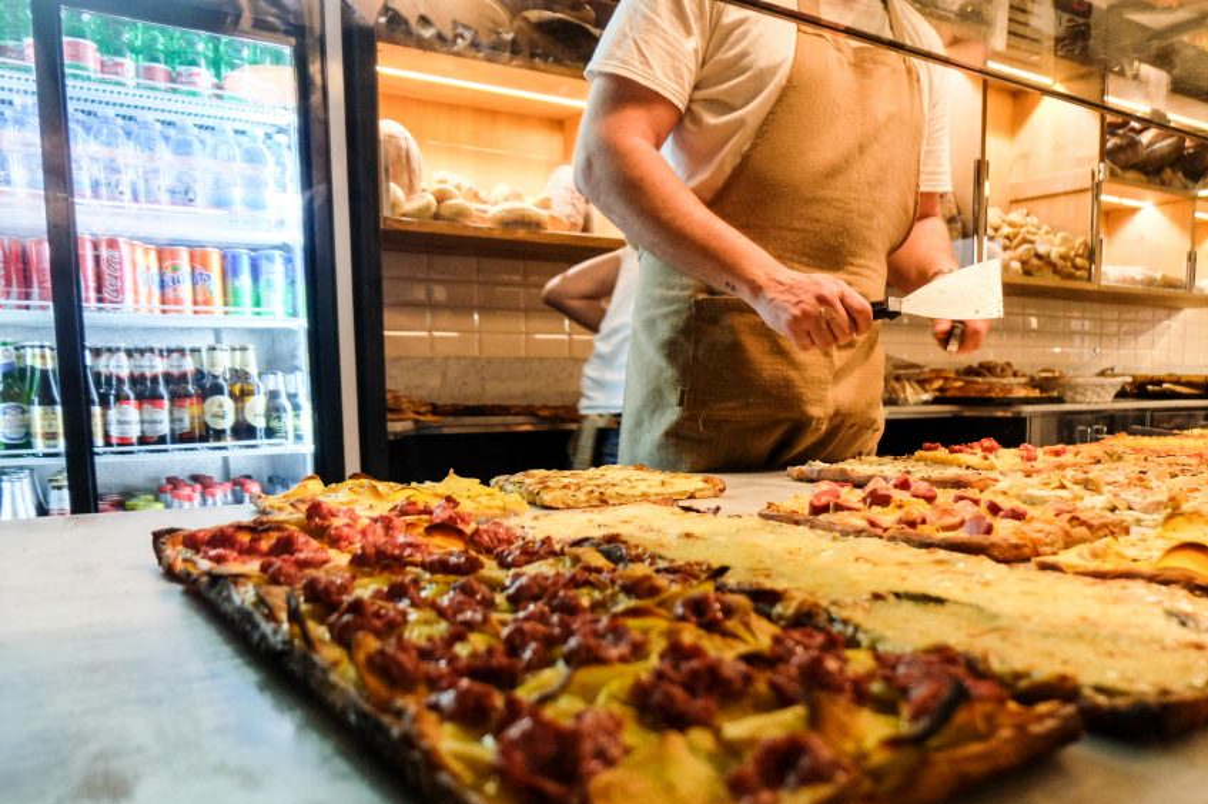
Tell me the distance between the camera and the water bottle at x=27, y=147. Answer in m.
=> 2.84 m
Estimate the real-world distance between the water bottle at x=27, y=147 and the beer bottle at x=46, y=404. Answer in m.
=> 0.53 m
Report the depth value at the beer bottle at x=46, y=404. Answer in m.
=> 2.95 m
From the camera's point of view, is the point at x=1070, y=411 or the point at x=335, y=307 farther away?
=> the point at x=1070, y=411
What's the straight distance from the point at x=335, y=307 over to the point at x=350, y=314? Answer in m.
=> 0.04 m
